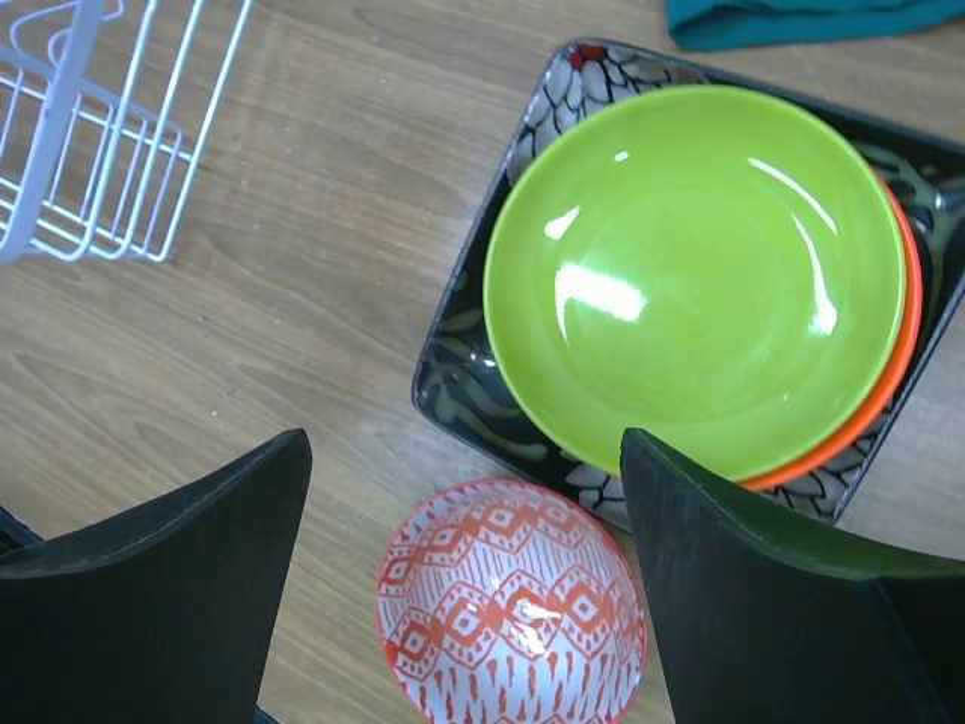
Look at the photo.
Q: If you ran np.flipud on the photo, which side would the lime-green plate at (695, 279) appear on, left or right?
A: right
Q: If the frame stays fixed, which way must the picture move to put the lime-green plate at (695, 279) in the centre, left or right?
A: left
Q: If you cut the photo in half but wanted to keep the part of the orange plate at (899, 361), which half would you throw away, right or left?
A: left
